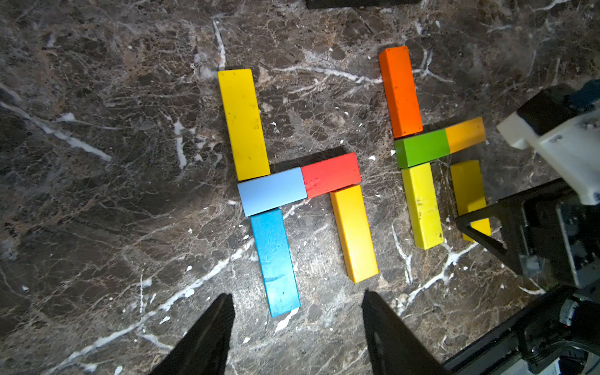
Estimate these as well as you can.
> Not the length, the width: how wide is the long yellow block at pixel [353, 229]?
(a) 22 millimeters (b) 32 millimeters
b
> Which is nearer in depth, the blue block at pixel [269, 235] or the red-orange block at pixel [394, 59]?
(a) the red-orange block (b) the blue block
b
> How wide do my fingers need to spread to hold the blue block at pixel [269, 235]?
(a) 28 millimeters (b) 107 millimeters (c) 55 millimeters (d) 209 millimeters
a
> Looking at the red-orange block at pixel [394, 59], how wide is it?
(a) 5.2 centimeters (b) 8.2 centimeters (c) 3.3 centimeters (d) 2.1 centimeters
c
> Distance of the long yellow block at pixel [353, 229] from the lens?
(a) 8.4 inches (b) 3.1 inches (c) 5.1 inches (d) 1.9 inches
a
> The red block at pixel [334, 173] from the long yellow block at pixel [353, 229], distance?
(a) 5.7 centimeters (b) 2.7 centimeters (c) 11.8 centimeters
a
